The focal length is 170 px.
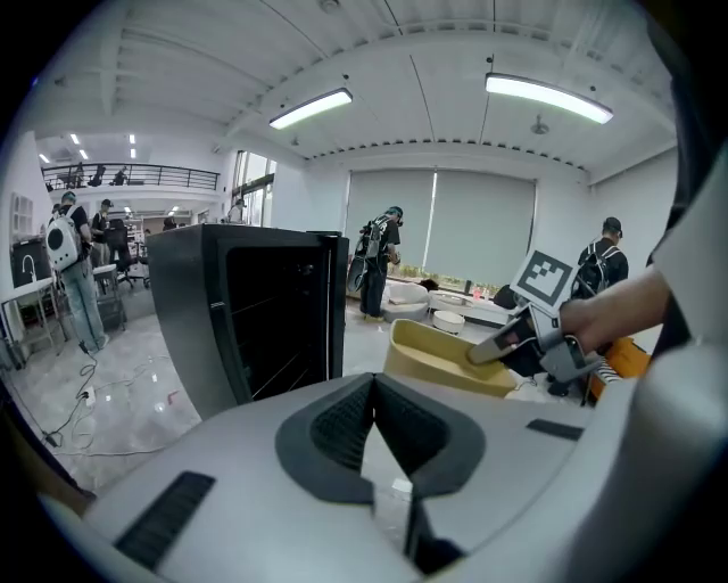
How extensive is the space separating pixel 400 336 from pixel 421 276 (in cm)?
308.6

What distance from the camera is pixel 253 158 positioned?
4.55 meters

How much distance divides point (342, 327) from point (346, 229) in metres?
3.25

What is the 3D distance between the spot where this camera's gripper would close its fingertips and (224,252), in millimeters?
250

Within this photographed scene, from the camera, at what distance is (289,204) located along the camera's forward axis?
379.4 centimetres

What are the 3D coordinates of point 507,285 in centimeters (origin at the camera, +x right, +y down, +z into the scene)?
(244.8, -11.0, 248.4)

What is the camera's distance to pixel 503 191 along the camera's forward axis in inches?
87.61

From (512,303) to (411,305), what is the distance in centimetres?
174.1

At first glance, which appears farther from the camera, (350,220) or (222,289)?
(350,220)

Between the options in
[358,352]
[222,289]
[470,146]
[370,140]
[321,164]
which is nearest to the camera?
[222,289]

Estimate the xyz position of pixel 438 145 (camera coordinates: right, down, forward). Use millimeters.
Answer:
(1214, -2471, 2250)

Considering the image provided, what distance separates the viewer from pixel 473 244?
263.0 cm

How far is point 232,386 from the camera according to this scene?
0.23 m

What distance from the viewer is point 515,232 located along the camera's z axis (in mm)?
2281

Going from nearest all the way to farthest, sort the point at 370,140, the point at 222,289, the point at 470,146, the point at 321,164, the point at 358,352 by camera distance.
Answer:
1. the point at 222,289
2. the point at 358,352
3. the point at 470,146
4. the point at 370,140
5. the point at 321,164

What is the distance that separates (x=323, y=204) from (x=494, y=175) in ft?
11.03

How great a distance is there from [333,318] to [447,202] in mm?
3084

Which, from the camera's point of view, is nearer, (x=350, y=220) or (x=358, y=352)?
(x=358, y=352)

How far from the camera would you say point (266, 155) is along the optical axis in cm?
254.8

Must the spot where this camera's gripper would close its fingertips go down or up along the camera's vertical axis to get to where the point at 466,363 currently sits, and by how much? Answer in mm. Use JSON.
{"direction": "down", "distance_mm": 65}

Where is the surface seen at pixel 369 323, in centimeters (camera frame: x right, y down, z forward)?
(3.8, 44.9, 234.5)

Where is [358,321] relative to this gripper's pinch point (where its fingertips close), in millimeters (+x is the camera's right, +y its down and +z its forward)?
(-113, 369, 2269)

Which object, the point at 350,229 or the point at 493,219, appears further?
the point at 350,229

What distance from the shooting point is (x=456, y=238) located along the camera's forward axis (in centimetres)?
273.3

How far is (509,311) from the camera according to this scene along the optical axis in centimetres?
233.2

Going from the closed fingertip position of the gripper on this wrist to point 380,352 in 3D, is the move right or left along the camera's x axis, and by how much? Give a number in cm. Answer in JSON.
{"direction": "right", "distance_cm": 13.8}

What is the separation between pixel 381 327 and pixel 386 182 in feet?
8.86
